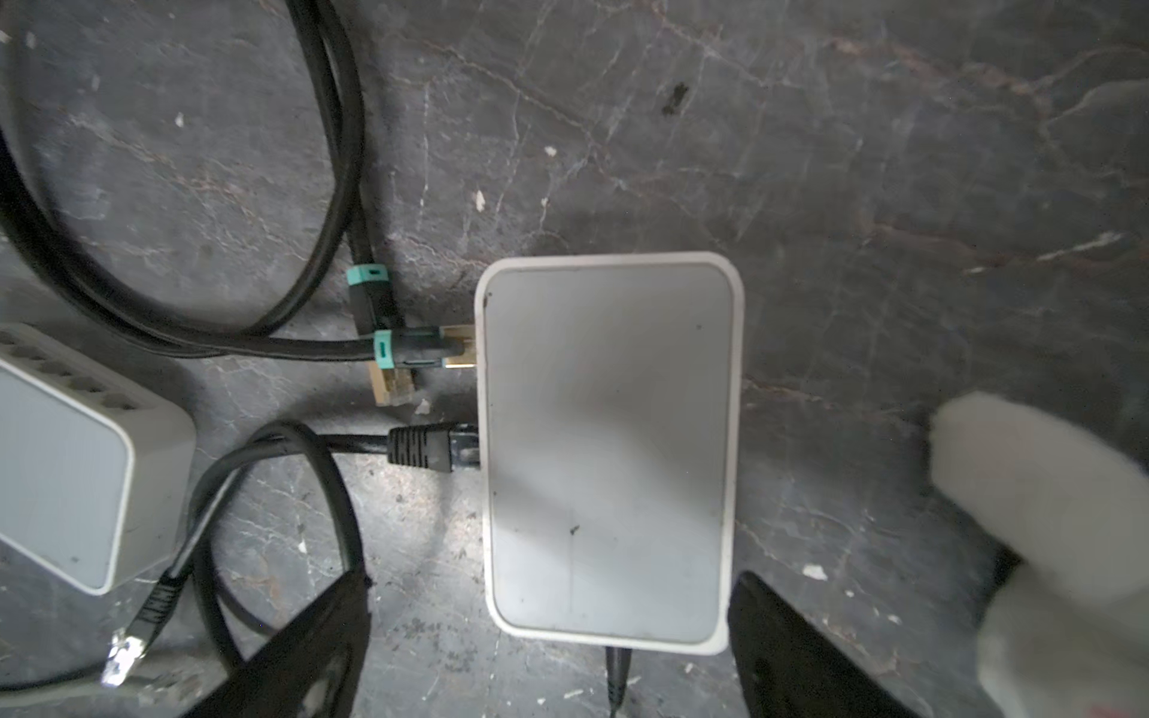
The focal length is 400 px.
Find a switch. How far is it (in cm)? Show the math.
Pixel: (609, 447)
Endpoints: (600, 645), (610, 254)
Size in pixels = √((610 - 600)² + (645 - 254)²) = 391 px
Actual size ≈ 10.5 cm
Depth = focal length × actual size / size in pixels = 400 × 10.5 / 391 = 10.7 cm
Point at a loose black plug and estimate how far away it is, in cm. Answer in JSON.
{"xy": [142, 621], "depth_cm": 17.1}
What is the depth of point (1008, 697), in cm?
10.0
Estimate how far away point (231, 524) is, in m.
0.165
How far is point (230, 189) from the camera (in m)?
0.147
